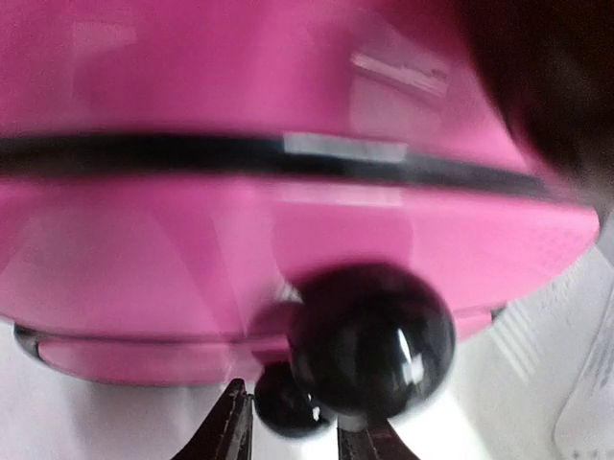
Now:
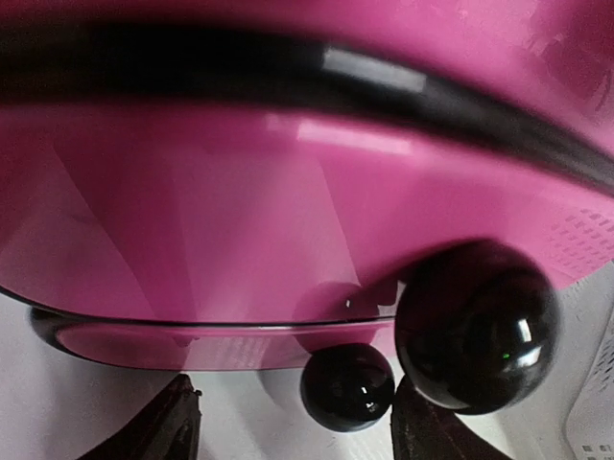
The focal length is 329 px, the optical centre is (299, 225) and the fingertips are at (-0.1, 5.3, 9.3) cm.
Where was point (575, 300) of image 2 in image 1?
[564, 302]
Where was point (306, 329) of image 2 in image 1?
[253, 342]
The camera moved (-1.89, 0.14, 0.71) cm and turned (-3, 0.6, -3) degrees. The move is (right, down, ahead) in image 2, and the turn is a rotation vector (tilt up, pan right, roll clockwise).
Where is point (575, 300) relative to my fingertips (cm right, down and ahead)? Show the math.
Same point in image 1: (564, 302)
Lens distortion: too large to triangulate
Depth by eye: about 20.4 cm
Right of the camera: about 23.3 cm
Down from the camera: about 6.4 cm
Offset = (right, down, depth) - fingertips = (23.3, 6.4, 20.4) - (-0.1, 5.3, 9.3) = (23.4, 1.1, 11.1) cm
Between the fingers? no
